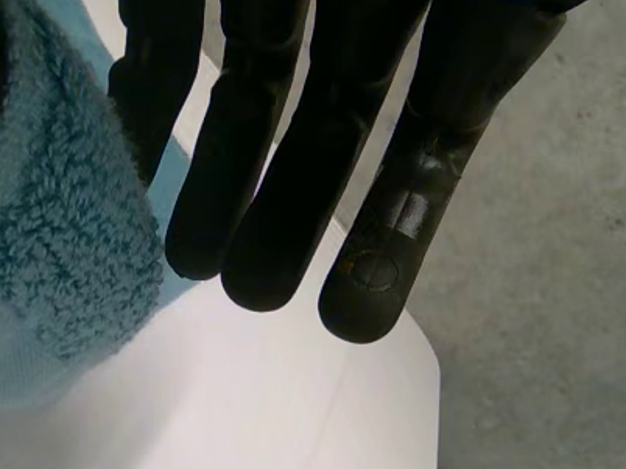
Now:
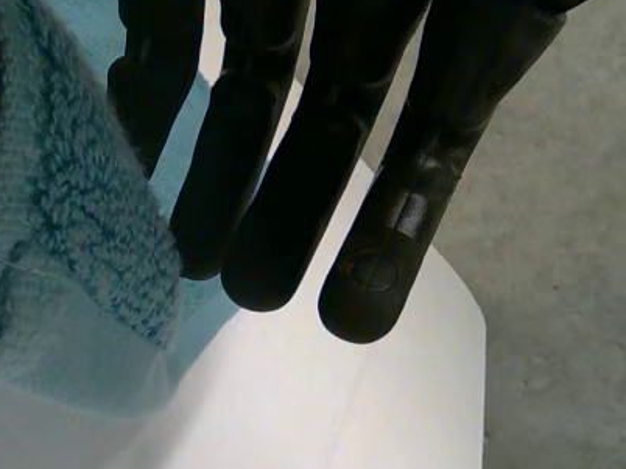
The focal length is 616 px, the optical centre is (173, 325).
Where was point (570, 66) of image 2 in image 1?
[516, 135]
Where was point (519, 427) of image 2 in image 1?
[469, 464]
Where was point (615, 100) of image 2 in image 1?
[555, 167]
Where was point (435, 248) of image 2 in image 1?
hidden
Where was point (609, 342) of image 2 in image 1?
[551, 386]
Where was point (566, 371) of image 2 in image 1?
[512, 412]
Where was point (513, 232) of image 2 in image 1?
[465, 282]
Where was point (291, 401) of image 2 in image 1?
[264, 438]
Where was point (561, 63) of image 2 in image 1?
[508, 131]
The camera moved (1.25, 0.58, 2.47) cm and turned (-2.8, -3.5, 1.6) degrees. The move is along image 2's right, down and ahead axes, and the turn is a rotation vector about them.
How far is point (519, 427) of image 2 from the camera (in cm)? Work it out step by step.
Match in image 1: (469, 464)
Lens distortion: small
With the camera's turn undone = (469, 464) rotated by (2.8, 3.5, -1.6) degrees = (517, 428)
Shift in x = 517 - 519 = -2 px, too small to triangulate
Depth by eye ≈ 70.4 cm
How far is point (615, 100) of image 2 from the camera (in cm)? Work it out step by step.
Match in image 1: (555, 167)
Lens distortion: too large to triangulate
Depth by eye ≈ 53.0 cm
